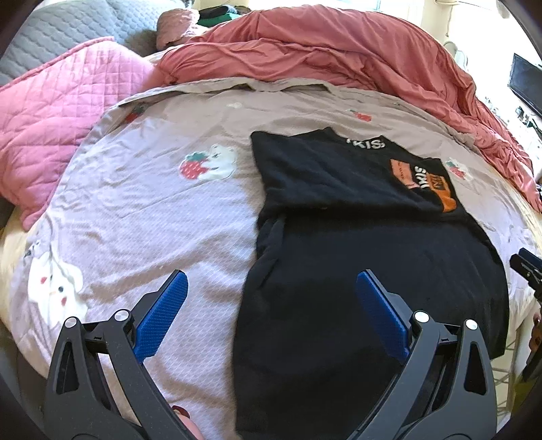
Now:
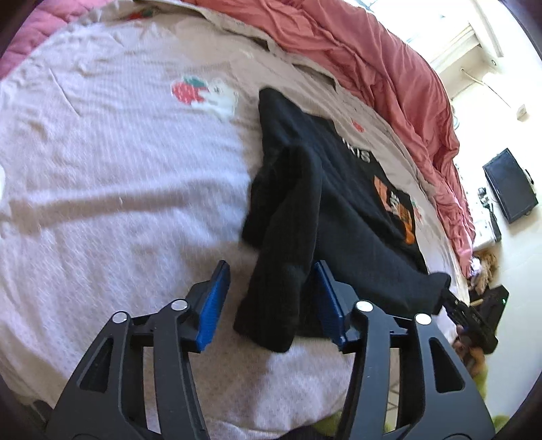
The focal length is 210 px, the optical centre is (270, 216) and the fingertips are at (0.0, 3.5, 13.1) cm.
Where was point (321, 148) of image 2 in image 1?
[314, 164]
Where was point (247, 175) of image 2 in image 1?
[254, 217]
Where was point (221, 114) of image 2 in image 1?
[223, 176]
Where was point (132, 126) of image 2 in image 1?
[158, 214]
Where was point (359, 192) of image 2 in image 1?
[369, 186]
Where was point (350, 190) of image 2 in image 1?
[353, 190]
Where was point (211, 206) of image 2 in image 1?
[225, 252]
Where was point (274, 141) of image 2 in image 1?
[268, 180]
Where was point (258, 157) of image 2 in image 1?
[261, 197]
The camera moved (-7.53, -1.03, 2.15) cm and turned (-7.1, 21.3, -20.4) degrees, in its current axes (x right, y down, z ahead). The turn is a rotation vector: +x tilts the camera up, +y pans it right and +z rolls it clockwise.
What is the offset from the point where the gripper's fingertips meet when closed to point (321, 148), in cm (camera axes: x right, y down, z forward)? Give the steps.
In image 1: (314, 164)
Lens distortion: small
With the camera's turn undone = (314, 164) rotated by (7.1, -21.3, 20.4) degrees = (257, 142)
Disparity in x = 257 − 321 = -64 px
Pixels from centre = 257 − 270 = -13 px
Depth = (focal length × move right − pixels from centre × move ahead) / disparity = (210 × (-7.53) − (-13) × 2.15) / (-64) = (-1581.3 − (-27.95)) / (-64) = -1553.35 / (-64) = 24.3 cm
Right of the camera ≈ 6.3 cm
Down from the camera ≈ -8.3 cm
From the fingertips = (right, down, depth) − fingertips = (6.3, -8.3, 24.3) − (0.0, 3.5, 13.1) = (6.3, -11.8, 11.2) cm
Between the fingers? no
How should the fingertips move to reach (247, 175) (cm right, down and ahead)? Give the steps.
In image 1: (254, 217)
Lens distortion: small
With the camera's turn undone = (254, 217) rotated by (7.1, -21.3, 20.4) degrees = (176, 169)
Disparity in x = 176 − 247 = -71 px
Pixels from centre = 176 − 270 = -94 px
Depth = (focal length × move right − pixels from centre × move ahead) / disparity = (210 × (-7.53) − (-94) × 2.15) / (-71) = (-1581.3 − (-202.1)) / (-71) = -1379.2 / (-71) = 19.4 cm
Right of the camera = (x − centre x) × depth / focal length = (247 − 270) × 19.4 / 210 = -2.1 cm
Down from the camera = (y − centre y) × depth / focal length = (175 − 216) × 19.4 / 210 = -3.8 cm
From the fingertips = (right, down, depth) − fingertips = (-2.1, -3.8, 19.4) − (0.0, 3.5, 13.1) = (-2.1, -7.3, 6.3) cm
Between the fingers? no
